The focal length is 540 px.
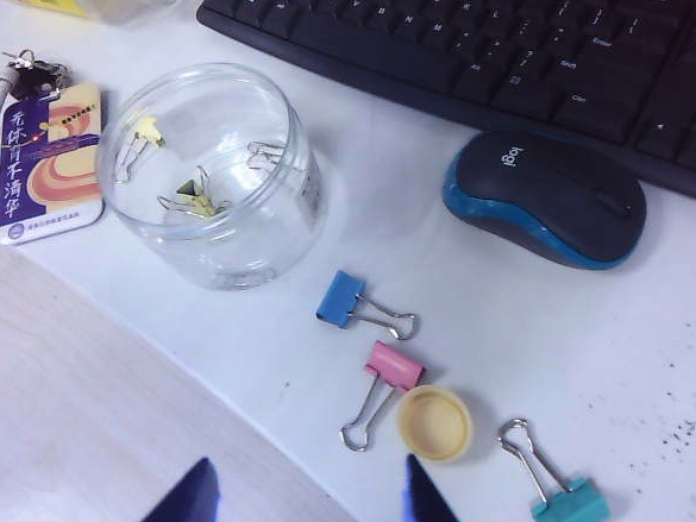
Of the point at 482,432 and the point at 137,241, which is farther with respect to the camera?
the point at 137,241

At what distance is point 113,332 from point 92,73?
185 mm

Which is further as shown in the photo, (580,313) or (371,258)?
(371,258)

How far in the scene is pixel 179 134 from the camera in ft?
0.99

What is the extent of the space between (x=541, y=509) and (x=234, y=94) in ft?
0.80

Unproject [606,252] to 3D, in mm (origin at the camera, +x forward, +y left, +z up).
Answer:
(247, -119, 4)

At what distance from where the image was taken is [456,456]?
0.758ft

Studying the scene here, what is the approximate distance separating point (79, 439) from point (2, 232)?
13.4 cm

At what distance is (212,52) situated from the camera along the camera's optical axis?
14.97 inches

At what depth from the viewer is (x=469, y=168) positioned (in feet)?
0.87

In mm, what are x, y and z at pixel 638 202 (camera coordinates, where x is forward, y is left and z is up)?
(254, -138, 28)

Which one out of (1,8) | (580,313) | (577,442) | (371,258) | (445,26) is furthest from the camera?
(1,8)

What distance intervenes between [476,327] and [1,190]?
30.4cm

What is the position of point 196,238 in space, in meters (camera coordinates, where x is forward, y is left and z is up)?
(0.241, 0.067, 0.010)

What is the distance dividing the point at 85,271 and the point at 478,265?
0.22 m

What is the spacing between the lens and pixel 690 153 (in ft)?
0.85

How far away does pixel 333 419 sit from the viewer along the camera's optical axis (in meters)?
0.26

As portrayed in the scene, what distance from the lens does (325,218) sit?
11.97 inches

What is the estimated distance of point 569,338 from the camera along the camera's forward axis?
25.0cm

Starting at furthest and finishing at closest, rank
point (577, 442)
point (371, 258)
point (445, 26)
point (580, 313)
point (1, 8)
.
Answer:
point (1, 8)
point (445, 26)
point (371, 258)
point (580, 313)
point (577, 442)

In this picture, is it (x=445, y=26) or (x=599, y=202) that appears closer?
(x=599, y=202)

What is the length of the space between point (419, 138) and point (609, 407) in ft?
0.57

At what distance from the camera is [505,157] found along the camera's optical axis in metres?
0.26
